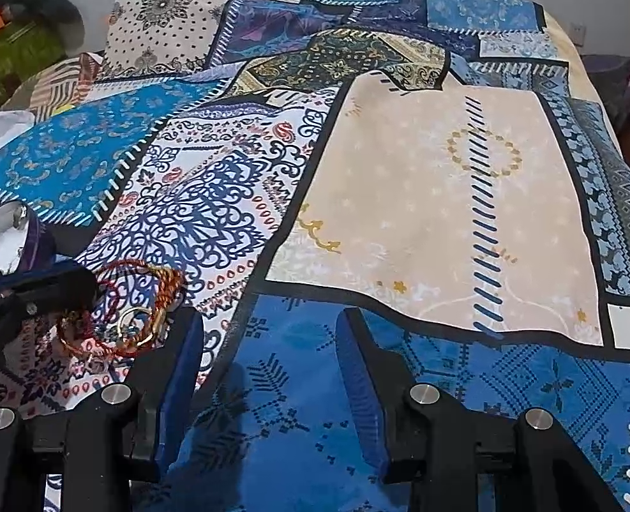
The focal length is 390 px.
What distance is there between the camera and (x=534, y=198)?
20.9 cm

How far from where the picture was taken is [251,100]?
0.320 metres

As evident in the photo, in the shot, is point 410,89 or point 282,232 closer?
point 282,232

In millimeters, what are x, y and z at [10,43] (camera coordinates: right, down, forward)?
(-1195, -839, 1049)

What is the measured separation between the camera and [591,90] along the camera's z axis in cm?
41.3

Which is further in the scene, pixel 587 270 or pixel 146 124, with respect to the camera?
pixel 146 124

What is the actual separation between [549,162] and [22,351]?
1.096 ft

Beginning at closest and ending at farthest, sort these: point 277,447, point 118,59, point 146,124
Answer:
point 277,447
point 146,124
point 118,59

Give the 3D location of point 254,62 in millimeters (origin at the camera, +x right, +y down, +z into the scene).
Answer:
(-68, -231, 429)

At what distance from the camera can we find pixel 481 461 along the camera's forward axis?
7.0 centimetres

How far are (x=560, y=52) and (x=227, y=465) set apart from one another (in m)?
0.602

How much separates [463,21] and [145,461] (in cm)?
65.4

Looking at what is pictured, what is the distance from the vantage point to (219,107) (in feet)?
1.045

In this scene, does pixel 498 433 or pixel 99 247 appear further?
pixel 99 247

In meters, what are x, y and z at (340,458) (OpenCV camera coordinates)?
(0.010, 0.065, 0.115)

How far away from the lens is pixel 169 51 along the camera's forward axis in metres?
0.516

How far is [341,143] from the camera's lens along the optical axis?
23.2 cm

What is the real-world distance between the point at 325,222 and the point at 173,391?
0.426 ft

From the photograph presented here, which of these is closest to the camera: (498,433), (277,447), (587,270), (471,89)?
(498,433)

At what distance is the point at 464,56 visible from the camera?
435 millimetres

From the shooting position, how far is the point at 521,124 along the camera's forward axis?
0.863 ft

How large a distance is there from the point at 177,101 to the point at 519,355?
1.329 feet

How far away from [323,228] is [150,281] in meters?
0.087
